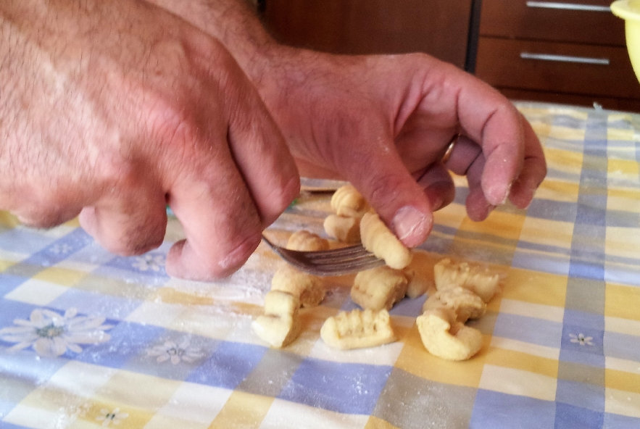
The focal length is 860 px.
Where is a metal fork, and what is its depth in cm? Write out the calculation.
Location: (329, 259)
Opposite edges: (262, 239), (383, 264)
Apparent size = √((383 − 262)² + (264 − 239)²) = 124 px
True size ≈ 6.6 cm
Distance = focal length × true size ÷ apparent size = 860 × 6.6 ÷ 124 = 45.8 cm
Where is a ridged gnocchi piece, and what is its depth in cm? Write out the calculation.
Location: (358, 330)
Opposite edges: (320, 332), (391, 327)
Apparent size = √((391 − 320)² + (332 − 327)²) = 71 px
True size ≈ 3.7 cm
Distance = focal length × true size ÷ apparent size = 860 × 3.7 ÷ 71 = 44.8 cm
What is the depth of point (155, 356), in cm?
44.4
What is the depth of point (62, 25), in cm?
32.3
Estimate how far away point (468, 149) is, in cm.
54.0
